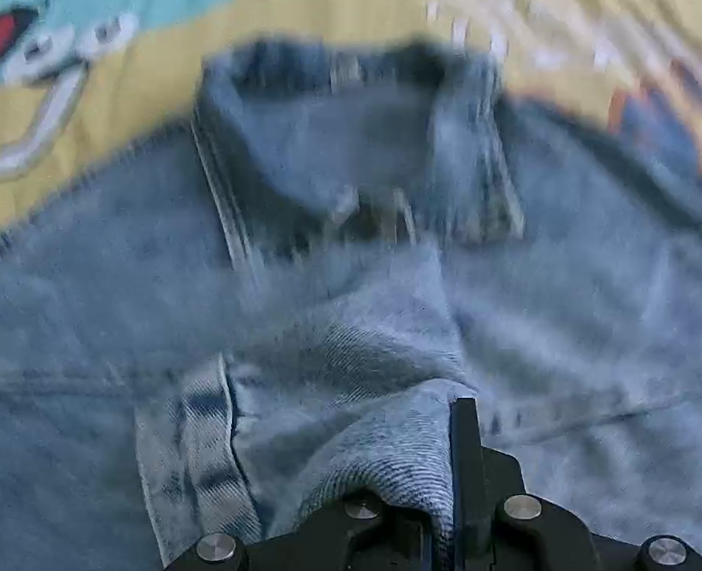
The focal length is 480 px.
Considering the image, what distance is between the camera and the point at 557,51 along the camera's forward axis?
0.947 ft

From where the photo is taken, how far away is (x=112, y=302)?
187 mm

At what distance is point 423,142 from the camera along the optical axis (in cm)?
21.8

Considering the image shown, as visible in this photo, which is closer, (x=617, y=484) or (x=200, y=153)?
(x=617, y=484)

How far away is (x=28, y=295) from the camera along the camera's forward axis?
18.8cm

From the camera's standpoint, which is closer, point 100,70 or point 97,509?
point 97,509

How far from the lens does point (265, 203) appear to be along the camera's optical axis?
0.20 meters

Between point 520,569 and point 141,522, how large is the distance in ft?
0.46

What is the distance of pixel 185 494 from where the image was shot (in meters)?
0.14

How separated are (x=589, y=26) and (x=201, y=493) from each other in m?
0.41

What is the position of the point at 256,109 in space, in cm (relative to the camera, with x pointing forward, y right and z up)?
(23.7, -5.2, 9.2)

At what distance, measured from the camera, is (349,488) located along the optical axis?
0.282ft

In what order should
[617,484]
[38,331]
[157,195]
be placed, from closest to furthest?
1. [617,484]
2. [38,331]
3. [157,195]

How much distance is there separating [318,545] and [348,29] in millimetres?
314

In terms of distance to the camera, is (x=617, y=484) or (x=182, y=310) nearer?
(x=617, y=484)

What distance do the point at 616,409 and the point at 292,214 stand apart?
0.15 meters

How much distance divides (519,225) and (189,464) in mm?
164

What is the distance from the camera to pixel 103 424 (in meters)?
0.16

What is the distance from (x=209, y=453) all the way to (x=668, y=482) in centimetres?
17.0

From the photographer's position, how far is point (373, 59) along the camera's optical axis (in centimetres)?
25.1

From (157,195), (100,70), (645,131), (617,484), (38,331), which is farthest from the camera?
(100,70)

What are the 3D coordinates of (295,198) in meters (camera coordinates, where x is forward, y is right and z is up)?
(0.191, -0.023, 0.035)

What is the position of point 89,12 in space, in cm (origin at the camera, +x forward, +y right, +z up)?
(34.3, -25.9, 24.8)
